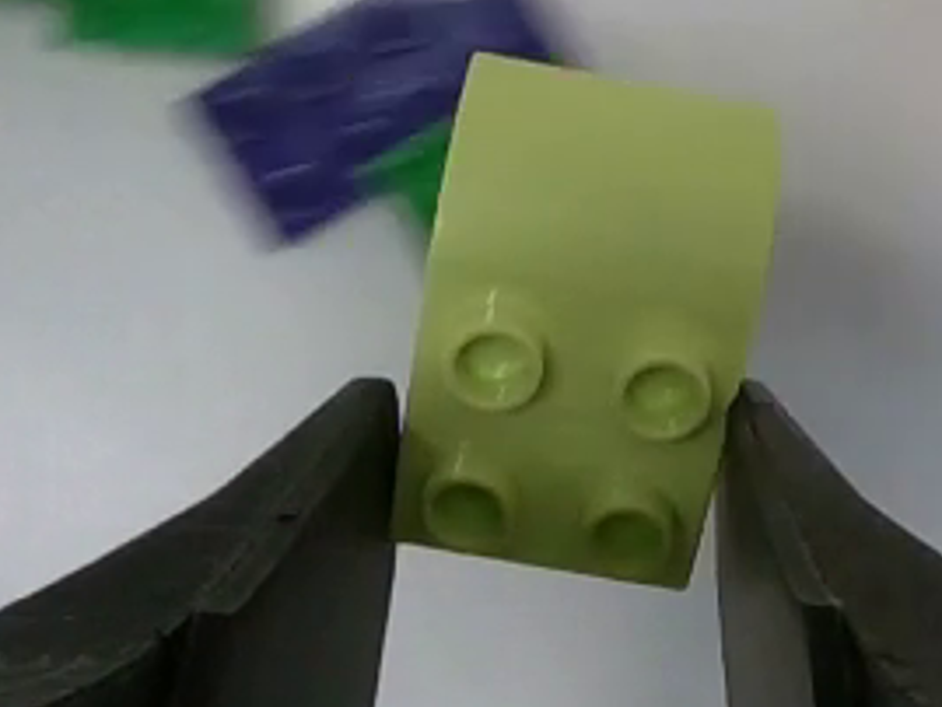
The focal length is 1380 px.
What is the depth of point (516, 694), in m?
0.267
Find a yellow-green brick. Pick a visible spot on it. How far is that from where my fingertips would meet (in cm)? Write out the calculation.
Where the fingertips would meet: at (554, 415), depth ~ 14.9 cm
Yellow-green brick: at (604, 204), depth ~ 13.2 cm
Forward = object depth - fingertip depth = 13.2 - 14.9 = -1.7 cm
Right of the fingertips ~ 0.5 cm
Down from the fingertips ~ -2.2 cm
Distance = sqrt(forward**2 + right**2 + down**2) = sqrt((-1.7)**2 + 0.5**2 + (-2.2)**2) = 2.8 cm
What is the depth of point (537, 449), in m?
0.132
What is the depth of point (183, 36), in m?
0.225
